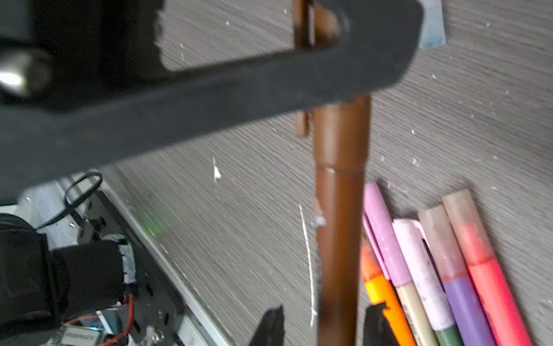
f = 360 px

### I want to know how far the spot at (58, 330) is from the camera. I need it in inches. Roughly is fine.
14 inches.

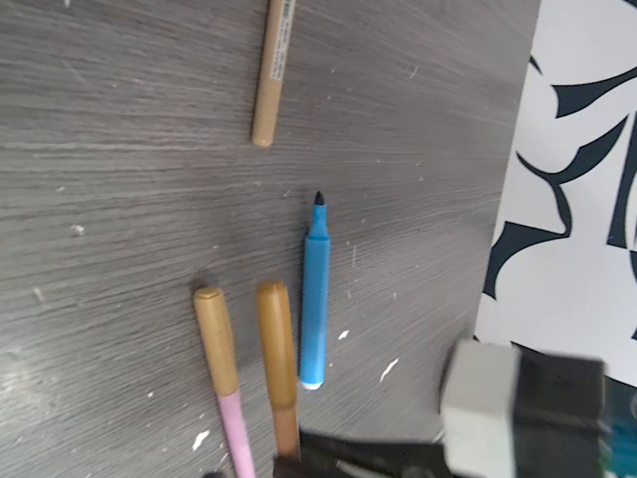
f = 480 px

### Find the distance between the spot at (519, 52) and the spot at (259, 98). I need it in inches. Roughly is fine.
18 inches.

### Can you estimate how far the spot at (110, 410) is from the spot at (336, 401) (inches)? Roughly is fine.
8 inches.

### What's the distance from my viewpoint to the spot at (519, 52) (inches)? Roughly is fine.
22 inches.

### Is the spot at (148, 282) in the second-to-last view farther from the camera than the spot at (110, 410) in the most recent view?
Yep.

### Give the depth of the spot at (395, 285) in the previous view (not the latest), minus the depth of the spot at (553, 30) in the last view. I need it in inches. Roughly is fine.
-17 inches.

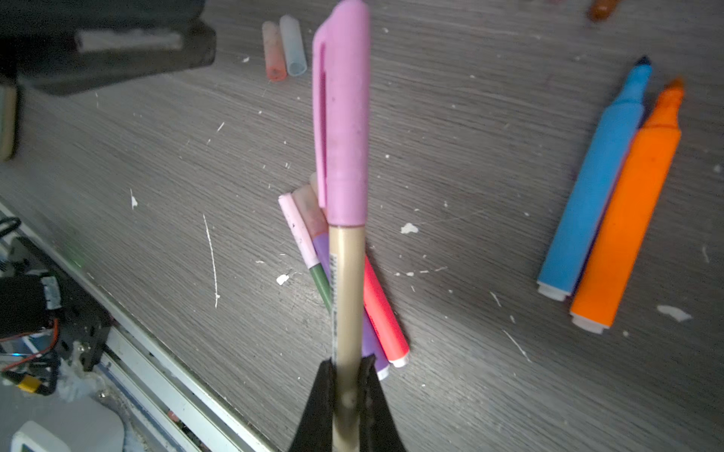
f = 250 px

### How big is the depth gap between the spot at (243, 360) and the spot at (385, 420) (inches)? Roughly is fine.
6 inches.

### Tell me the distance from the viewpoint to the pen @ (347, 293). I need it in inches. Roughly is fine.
3 inches.

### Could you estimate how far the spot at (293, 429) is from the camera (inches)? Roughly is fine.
8 inches.

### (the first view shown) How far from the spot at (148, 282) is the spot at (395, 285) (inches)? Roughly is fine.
10 inches.

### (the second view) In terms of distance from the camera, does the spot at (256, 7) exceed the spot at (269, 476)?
Nope.

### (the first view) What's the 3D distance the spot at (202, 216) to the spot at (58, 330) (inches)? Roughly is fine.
6 inches.

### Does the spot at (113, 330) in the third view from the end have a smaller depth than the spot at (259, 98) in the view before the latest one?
Nope.

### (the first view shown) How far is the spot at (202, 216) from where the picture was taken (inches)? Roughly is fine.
14 inches.

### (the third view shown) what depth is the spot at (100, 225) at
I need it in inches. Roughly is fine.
11 inches.

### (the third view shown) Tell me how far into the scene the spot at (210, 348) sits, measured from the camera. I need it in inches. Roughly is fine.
9 inches.

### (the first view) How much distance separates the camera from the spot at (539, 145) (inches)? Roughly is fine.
7 inches.

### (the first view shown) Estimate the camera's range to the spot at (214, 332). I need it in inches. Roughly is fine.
13 inches.

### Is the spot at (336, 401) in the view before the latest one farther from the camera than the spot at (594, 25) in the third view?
Yep.

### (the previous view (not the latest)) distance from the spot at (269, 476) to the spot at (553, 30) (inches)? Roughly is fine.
25 inches.

